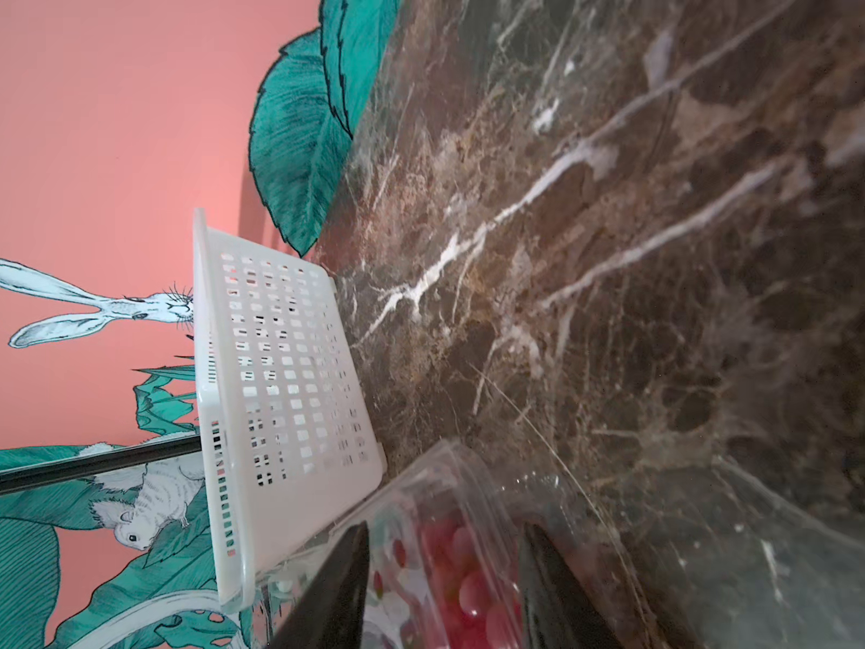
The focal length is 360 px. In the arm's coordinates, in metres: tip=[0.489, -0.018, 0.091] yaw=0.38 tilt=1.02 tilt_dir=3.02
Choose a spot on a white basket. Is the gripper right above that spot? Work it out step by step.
White basket: pixel (290, 449)
Spot straight below the gripper: (599, 473)
Gap right in the image ≈ -0.163 m
Gap up in the image ≈ -0.023 m, after correcting for the viewing angle (in raw pixels, the point is above the landing spot)
Image right, in the arm's axes = (cos(yaw), sin(yaw)) = (cos(0.38), sin(0.38)) = (0.929, 0.371)
Image up, in the arm's axes = (-sin(yaw), cos(yaw)) = (-0.371, 0.929)
Move = gap right × image right + gap up × image up = -0.163 × (0.929, 0.371) + (-0.023) × (-0.371, 0.929) = (-0.143, -0.082) m
Goal = tip + move = (0.489, -0.018) + (-0.143, -0.082) = (0.346, -0.100) m
Length of the move = √((-0.143)² + (-0.082)²) = 0.165 m
Lined up (within 0.02 m)? 0.165 ≥ 0.02, so no
